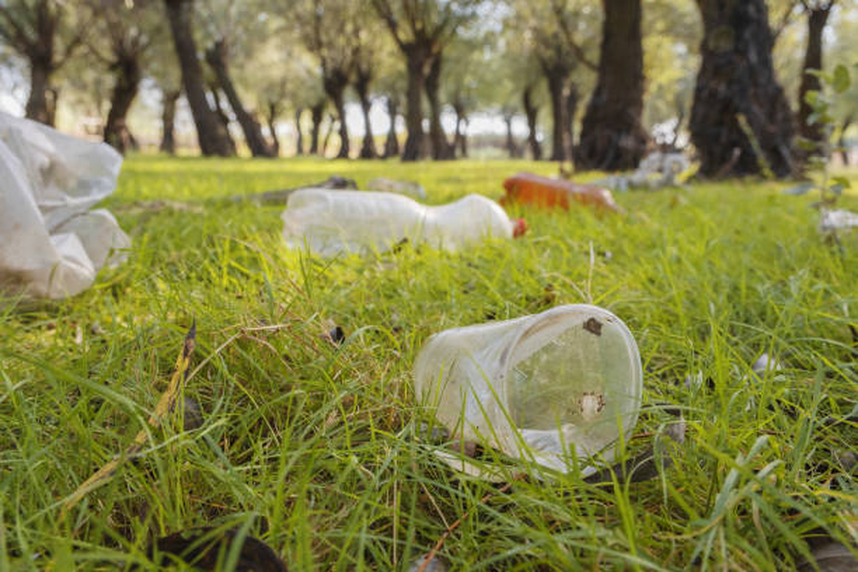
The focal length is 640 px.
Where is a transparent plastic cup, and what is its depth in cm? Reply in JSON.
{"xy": [536, 383], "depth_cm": 27.7}
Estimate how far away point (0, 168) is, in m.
0.374
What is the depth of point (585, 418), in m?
0.273
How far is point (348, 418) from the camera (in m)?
0.284
